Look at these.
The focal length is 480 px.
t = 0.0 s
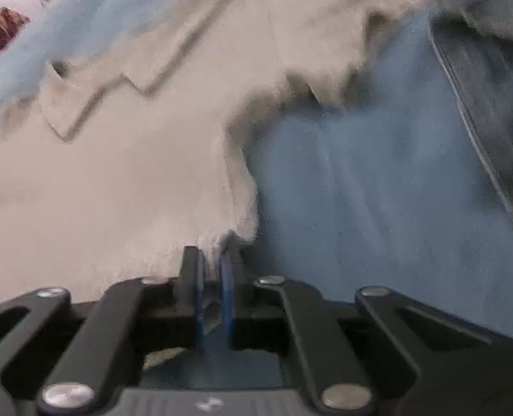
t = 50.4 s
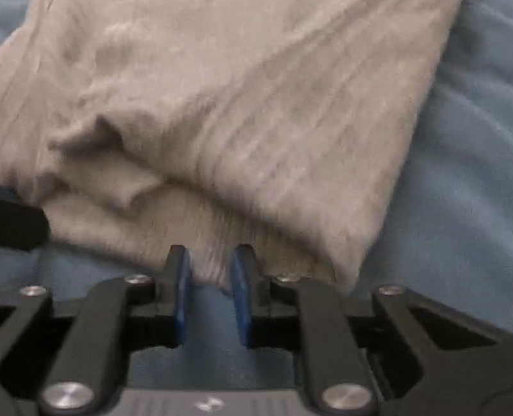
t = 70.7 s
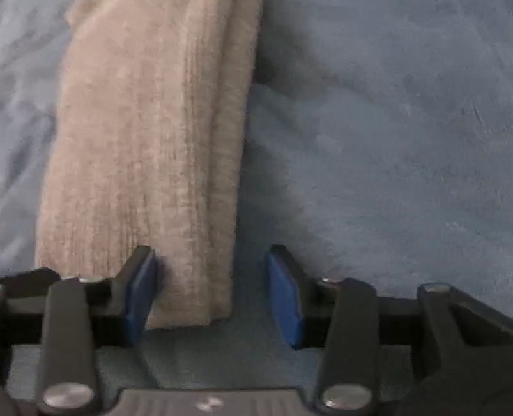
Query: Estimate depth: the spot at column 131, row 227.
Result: roughly 13.2 cm
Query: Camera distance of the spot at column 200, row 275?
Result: roughly 11.9 cm
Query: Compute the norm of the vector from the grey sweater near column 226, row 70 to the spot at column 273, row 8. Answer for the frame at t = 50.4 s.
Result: roughly 5.3 cm
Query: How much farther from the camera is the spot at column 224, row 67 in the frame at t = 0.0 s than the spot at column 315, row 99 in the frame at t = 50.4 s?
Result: 17.0 cm
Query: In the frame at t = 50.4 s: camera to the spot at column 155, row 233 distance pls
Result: roughly 15.9 cm
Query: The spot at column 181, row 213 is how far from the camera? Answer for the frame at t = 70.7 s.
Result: roughly 12.2 cm
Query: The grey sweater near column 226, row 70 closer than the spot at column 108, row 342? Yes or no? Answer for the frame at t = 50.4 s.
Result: no
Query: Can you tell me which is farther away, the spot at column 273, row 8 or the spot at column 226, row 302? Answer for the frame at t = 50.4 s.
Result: the spot at column 273, row 8
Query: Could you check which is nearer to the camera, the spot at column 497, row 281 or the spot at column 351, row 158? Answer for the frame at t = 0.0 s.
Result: the spot at column 497, row 281
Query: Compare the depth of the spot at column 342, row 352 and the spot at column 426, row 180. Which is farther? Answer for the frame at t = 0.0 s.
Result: the spot at column 426, row 180
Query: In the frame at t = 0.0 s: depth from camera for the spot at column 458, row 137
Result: roughly 18.4 cm
